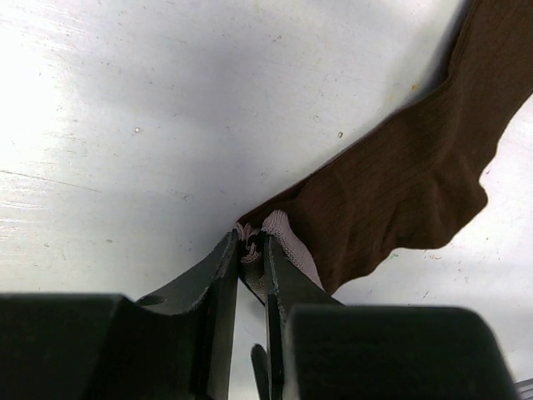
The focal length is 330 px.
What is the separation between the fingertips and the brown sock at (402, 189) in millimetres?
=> Right now, the brown sock at (402, 189) is 87 millimeters from the gripper tips.
